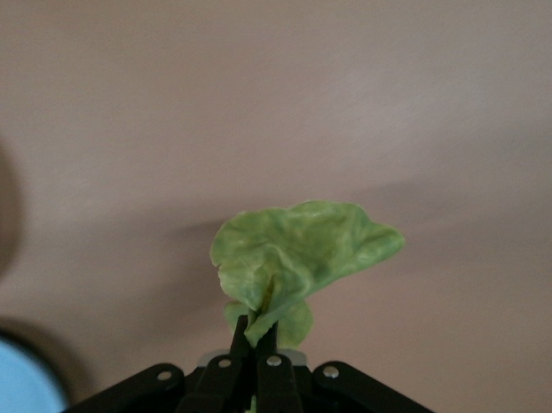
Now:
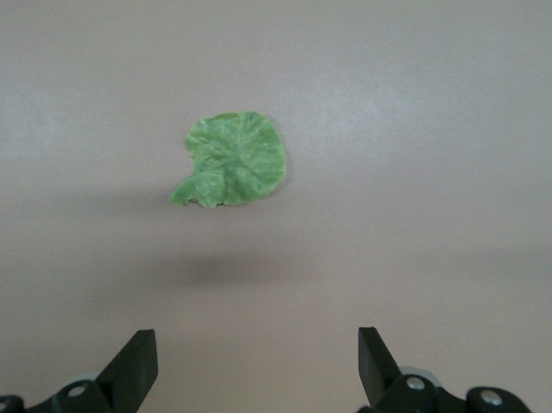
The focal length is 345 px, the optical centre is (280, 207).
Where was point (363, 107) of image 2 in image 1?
out of view
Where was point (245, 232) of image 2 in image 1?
[483, 266]
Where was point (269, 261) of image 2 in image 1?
[517, 296]
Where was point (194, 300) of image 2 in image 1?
[429, 362]
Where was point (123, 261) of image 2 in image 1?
[335, 333]
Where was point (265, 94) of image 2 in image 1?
[490, 90]
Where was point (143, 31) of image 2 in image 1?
[328, 40]
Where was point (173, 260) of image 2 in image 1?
[397, 318]
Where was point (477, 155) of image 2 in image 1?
out of view
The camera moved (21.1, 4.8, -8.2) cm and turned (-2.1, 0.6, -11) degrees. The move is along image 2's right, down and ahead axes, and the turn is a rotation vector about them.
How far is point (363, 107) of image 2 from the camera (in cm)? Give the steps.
In image 1: out of view, so can't triangulate
Estimated depth: about 37.6 cm
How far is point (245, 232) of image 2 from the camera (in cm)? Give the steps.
In image 1: (483, 266)
Lens distortion: small
With the camera's turn undone = (483, 266) rotated by (2.1, -0.6, 11) degrees = (463, 290)
Shift in x = 463 - 245 = 218 px
Pixels from centre = 463 - 280 = 183 px
Depth = (focal length * move right - pixels from centre * move ahead) / shift = (345 * 21.1 - 183 * (-8.2)) / 218 = (7279.5 - (-1500.6)) / 218 = 8780.1 / 218 = 40.3 cm
